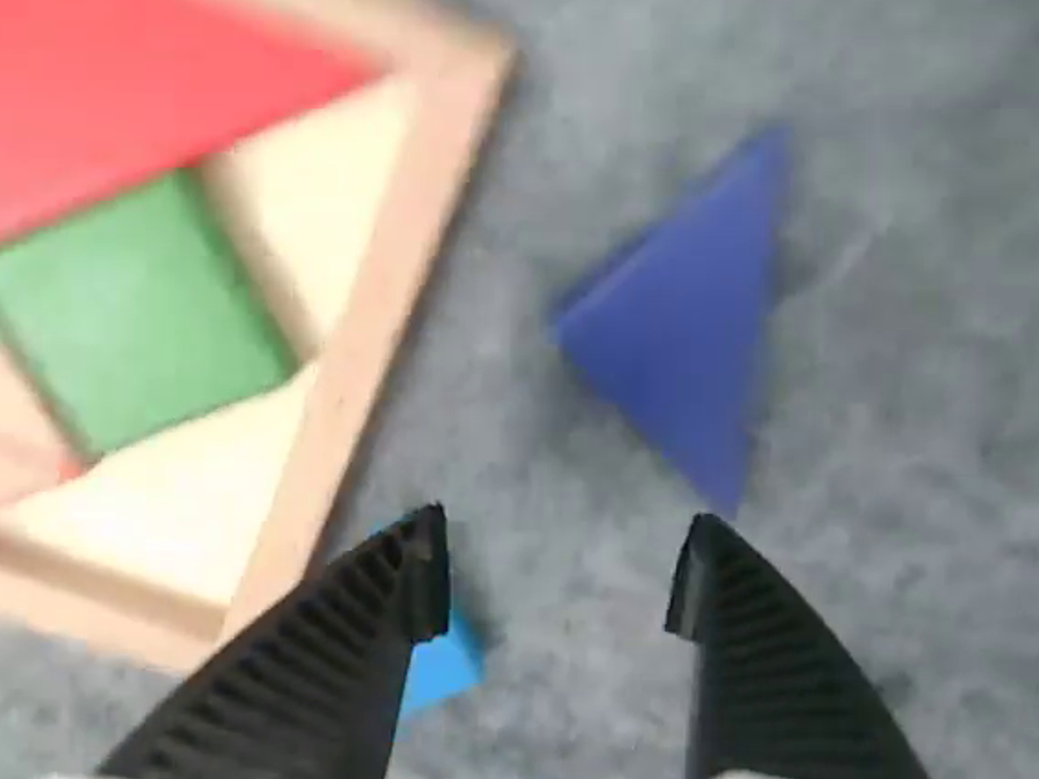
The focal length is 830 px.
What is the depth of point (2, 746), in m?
0.164
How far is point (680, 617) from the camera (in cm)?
11.2
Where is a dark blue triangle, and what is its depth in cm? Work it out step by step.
Location: (684, 339)
Endpoints: (577, 297), (763, 324)
Span in pixels = √((763 - 577)² + (324 - 297)²) = 188 px
Real span ≈ 3.0 cm
Depth = focal length × real span / span in pixels = 830 × 3.0 / 188 = 13.2 cm
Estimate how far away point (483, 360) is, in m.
0.139
